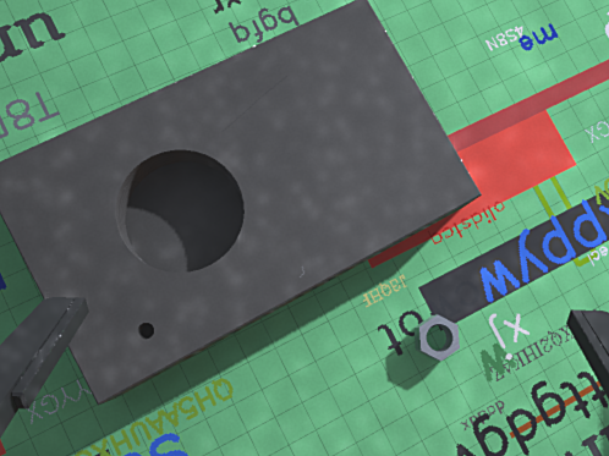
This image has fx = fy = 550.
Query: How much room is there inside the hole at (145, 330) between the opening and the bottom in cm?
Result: 0.5
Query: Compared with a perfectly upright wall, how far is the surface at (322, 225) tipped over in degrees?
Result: 90
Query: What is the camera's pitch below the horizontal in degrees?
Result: 78
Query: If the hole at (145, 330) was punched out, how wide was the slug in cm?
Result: 0.5
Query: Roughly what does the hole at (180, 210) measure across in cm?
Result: 3.7
